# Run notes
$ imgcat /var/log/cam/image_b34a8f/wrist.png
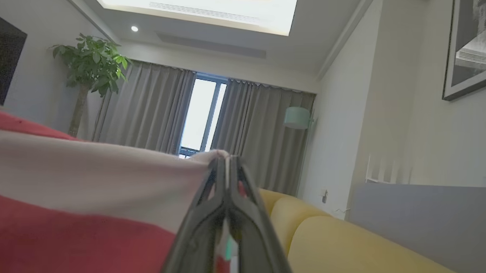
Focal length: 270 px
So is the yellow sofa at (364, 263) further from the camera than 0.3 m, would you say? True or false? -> true
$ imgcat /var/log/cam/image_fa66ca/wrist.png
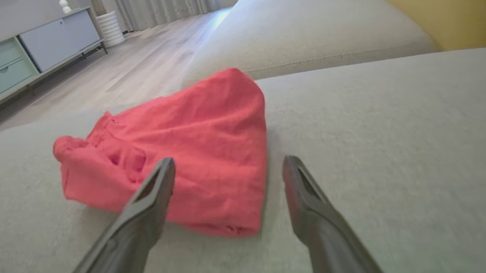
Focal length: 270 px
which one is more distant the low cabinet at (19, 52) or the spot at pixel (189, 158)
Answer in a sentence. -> As for the low cabinet at (19, 52) and the spot at pixel (189, 158), the farther away is the low cabinet at (19, 52).
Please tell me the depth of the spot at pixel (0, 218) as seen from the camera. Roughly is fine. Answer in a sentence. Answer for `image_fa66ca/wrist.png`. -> The z-distance from the camera to the spot at pixel (0, 218) is 0.3 m.
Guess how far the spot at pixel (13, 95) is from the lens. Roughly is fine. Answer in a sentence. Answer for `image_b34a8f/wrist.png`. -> Judging by eye, the spot at pixel (13, 95) is 2.4 m from the camera.
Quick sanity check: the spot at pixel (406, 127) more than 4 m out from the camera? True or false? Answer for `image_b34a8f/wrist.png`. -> false
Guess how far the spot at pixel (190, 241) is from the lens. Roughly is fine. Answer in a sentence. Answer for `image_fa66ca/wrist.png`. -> The z-distance from the camera to the spot at pixel (190, 241) is 0.2 m.
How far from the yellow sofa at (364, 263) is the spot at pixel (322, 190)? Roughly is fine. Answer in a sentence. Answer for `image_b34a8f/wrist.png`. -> Measured point to point, the spot at pixel (322, 190) and the yellow sofa at (364, 263) are 1.6 m apart.
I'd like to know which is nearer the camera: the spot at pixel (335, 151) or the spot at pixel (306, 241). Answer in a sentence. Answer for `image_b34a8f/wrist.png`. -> Comparing the spot at pixel (335, 151) and the spot at pixel (306, 241), the smaller distance from the camera belongs to the spot at pixel (306, 241).
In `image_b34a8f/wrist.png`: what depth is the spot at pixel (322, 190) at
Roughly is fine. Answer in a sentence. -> Seen from the camera, the spot at pixel (322, 190) lies at a depth of 2.2 m.
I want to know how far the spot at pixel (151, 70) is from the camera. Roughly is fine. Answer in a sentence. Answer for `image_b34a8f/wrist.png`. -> The distance from the camera to the spot at pixel (151, 70) comes out to 3.9 m.
